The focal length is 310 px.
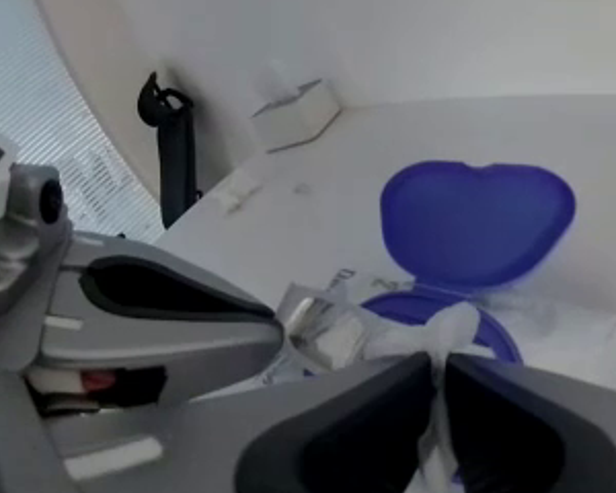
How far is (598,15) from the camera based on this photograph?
0.162 metres

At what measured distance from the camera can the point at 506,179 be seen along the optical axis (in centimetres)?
13.8

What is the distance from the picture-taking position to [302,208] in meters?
0.365

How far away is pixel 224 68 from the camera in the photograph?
0.772 m

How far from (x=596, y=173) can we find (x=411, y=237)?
6.77 inches

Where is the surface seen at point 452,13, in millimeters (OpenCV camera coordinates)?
(153, -289, 287)

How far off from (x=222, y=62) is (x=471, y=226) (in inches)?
32.50

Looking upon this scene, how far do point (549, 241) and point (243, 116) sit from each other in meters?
0.905

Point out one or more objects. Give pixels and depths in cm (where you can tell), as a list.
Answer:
- wipe (436,333)
- blue lid (477,222): 14.3 cm

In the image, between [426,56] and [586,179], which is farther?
[426,56]

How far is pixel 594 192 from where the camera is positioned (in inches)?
6.19

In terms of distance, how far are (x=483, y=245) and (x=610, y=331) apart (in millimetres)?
74

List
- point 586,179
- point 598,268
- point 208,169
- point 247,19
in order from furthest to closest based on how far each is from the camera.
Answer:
point 208,169 > point 247,19 > point 586,179 > point 598,268

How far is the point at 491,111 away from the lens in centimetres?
30.3

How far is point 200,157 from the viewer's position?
4.695ft

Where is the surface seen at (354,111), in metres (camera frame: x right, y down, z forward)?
(0.070, -0.235, 0.518)

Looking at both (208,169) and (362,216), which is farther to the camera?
(208,169)

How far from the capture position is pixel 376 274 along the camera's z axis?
0.236m
